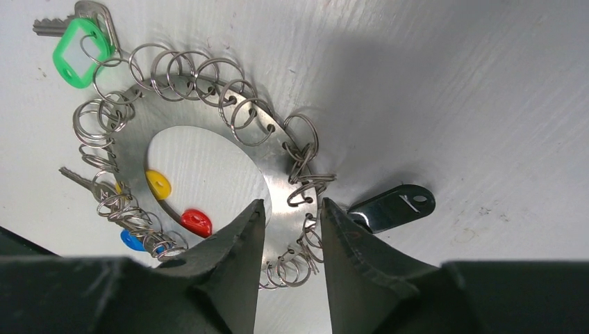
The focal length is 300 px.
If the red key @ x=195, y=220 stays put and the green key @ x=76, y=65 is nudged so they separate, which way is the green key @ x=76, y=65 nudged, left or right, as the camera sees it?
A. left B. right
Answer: A
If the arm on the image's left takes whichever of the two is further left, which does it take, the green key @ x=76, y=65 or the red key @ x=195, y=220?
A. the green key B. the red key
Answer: A
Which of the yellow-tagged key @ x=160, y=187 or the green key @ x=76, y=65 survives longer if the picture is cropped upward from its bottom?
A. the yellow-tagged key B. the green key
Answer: B
